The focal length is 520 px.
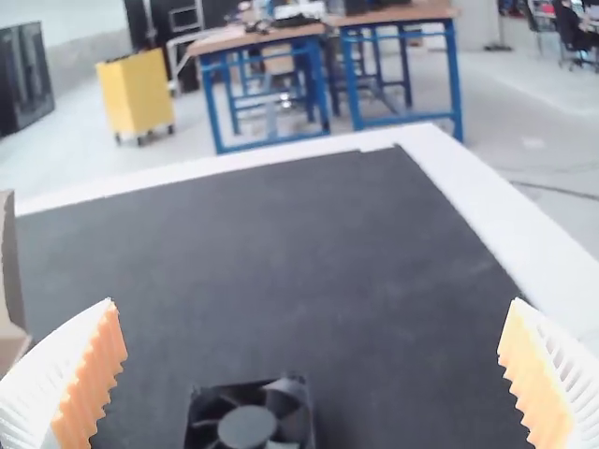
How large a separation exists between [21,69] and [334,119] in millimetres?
4427

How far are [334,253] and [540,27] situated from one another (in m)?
6.184

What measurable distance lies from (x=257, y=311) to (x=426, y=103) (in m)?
3.640

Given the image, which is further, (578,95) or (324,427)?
(578,95)

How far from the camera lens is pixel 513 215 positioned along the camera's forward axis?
25.63 inches

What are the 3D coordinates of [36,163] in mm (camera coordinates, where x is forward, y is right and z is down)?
(4324, -2619, -704)

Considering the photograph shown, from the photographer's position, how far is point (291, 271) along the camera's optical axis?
58.6 centimetres

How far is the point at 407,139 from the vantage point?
1.011 m

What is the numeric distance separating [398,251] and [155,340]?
290mm

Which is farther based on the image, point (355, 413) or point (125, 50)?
point (125, 50)

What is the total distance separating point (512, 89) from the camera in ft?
14.435

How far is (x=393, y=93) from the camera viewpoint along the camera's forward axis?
417.8 cm

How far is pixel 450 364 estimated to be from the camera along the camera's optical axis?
39.9cm

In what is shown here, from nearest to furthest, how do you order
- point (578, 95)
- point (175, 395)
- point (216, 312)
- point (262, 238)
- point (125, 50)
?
point (175, 395)
point (216, 312)
point (262, 238)
point (578, 95)
point (125, 50)

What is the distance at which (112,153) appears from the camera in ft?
13.367

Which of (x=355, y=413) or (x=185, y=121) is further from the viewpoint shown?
(x=185, y=121)

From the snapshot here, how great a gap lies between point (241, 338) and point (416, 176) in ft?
1.455

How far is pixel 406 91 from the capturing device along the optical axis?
3.790m

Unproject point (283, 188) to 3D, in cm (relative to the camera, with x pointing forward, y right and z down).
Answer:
(83.8, -3.8, -7.7)

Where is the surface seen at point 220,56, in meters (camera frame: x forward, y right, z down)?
(3.136, -0.561, -1.164)

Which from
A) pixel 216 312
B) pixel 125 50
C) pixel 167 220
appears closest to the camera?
pixel 216 312

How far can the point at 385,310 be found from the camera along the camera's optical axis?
1.603ft

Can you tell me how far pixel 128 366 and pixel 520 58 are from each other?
647.6 cm
